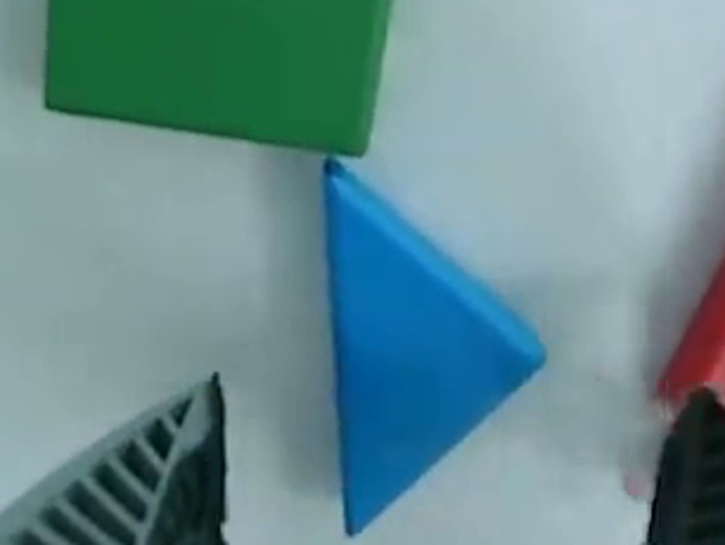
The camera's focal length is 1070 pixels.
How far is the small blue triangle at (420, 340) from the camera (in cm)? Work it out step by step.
Physical size ≈ 2.4 cm
Endpoints: (333, 347), (537, 333)
Size in the image = √((537 − 333)² + (347 − 333)²) = 204 px
Depth = focal length × physical size ÷ size in the image = 1070 × 2.4 ÷ 204 = 12.6 cm
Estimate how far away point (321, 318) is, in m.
0.13
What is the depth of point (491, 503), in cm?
14.0
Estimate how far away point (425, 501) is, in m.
0.14
